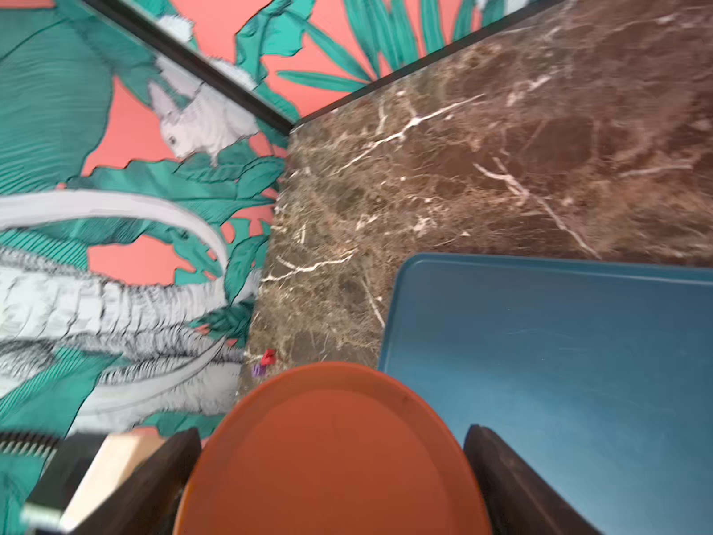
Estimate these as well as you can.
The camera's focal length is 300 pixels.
[request] Which sits further from the lens, the point at (x=320, y=48) or the point at (x=673, y=78)?
[reply] It's the point at (x=320, y=48).
[request] If I'm looking through this camera, how far away is the point at (x=139, y=391), in cm?
[reply] The point at (x=139, y=391) sits about 54.8 centimeters away.
[request] How much distance separates the camera from the point at (x=95, y=439), in cm?
[reply] 11.1 centimeters.
[request] Would you say the point at (x=91, y=56) or the point at (x=566, y=299) is farther from the camera?
[reply] The more distant is the point at (x=91, y=56).
